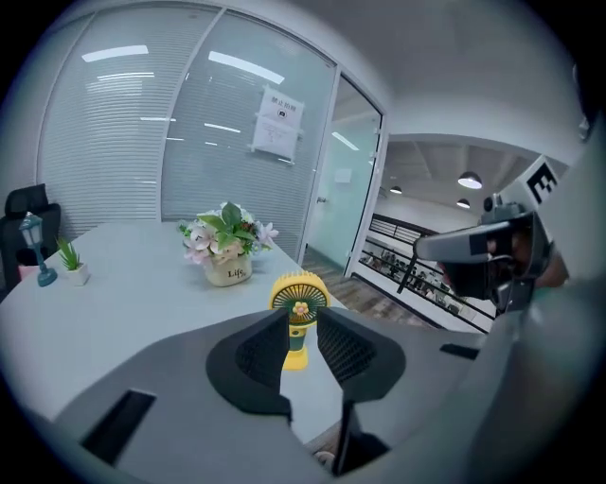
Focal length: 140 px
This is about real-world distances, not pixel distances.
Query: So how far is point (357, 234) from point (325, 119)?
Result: 143.7 centimetres.
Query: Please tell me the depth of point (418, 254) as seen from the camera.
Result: 12.9 centimetres.
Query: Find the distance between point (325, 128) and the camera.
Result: 101.9 centimetres.
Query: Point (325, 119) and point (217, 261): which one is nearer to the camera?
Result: Point (217, 261).
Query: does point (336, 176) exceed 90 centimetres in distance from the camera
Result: Yep.
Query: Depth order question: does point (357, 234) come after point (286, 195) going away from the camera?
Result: Yep.
